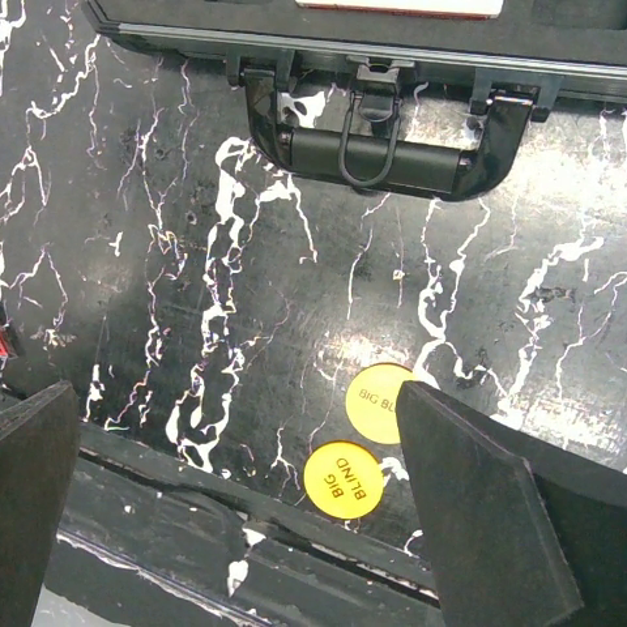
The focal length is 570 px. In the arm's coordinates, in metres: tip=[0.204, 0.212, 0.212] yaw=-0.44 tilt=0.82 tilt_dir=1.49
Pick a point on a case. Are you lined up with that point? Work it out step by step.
Case: pixel (562, 48)
Spot straight below the gripper: (357, 312)
Gap right in the image: about 0.093 m
Gap up in the image: about 0.120 m
Image right, in the arm's axes = (cos(yaw), sin(yaw)) = (cos(-0.44), sin(-0.44)) = (0.905, -0.426)
Image up, in the arm's axes = (-sin(yaw), cos(yaw)) = (0.426, 0.905)
Move = gap right * image right + gap up * image up = 0.093 * (0.905, -0.426) + 0.120 * (0.426, 0.905) = (0.135, 0.069) m
Target = tip + move = (0.204, 0.212) + (0.135, 0.069) = (0.339, 0.281) m
Length of the move = sqrt(0.135^2 + 0.069^2) = 0.152 m
Lined up (within 0.02 m)? 0.152 >= 0.02, so no
